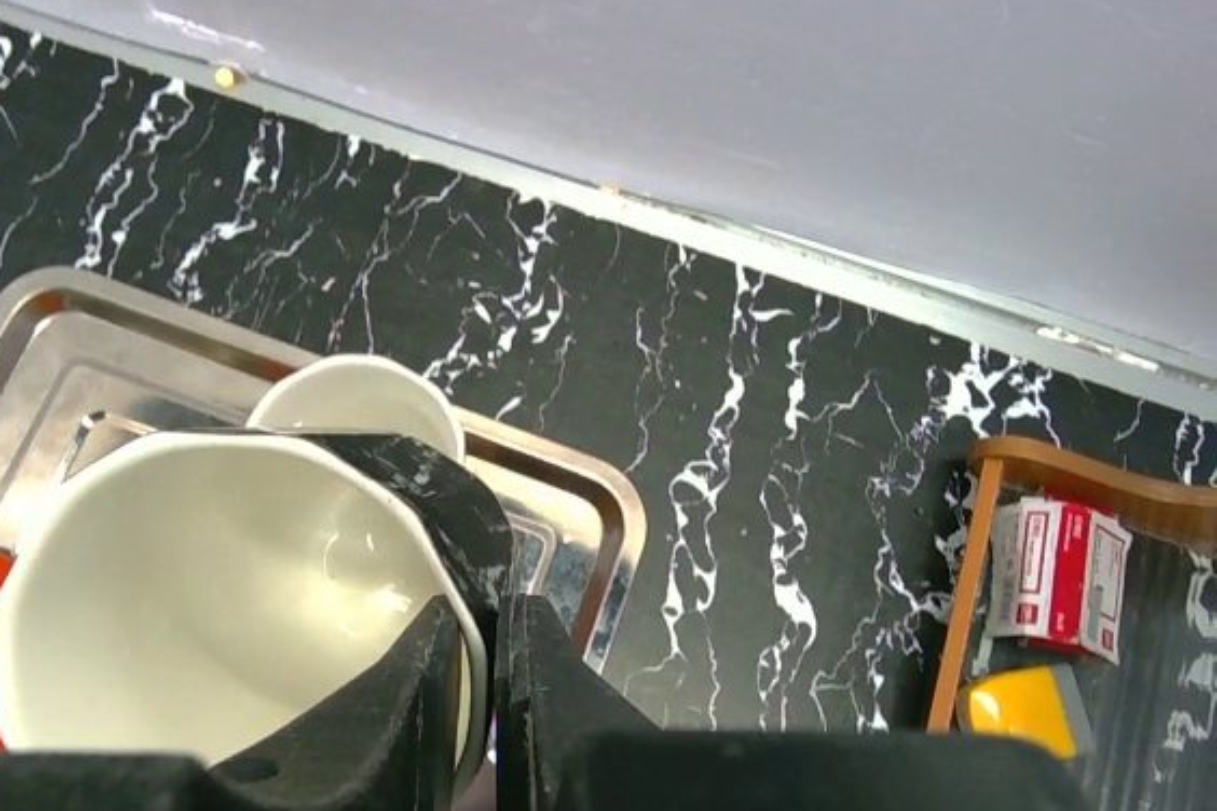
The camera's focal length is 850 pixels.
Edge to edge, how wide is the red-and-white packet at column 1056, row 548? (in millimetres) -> Around 60 mm across.
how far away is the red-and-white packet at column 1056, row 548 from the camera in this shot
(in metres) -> About 0.405 m from the camera.
